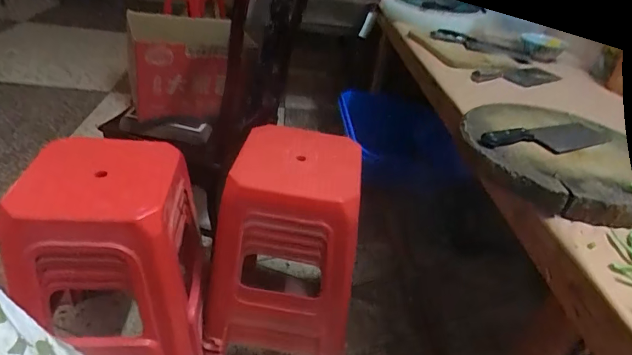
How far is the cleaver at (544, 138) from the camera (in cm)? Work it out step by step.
Endpoints: (482, 146), (608, 134)
Real span ~ 23.3 cm
Span in pixels = sqrt((608 - 482)**2 + (146 - 134)**2) = 127 px
Focal length ~ 420 px
Depth = focal length * real span / span in pixels = 420 * 23.3 / 127 = 77.1 cm
